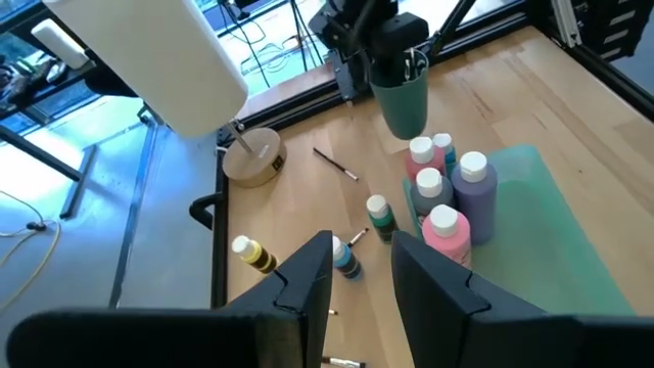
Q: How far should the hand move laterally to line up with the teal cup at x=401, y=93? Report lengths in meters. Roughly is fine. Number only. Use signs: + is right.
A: 0.08
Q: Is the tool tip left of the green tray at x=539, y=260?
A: yep
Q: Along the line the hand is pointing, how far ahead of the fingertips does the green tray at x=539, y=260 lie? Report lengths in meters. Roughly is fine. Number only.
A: 0.28
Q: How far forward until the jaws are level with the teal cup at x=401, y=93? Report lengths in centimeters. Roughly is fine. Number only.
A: 37
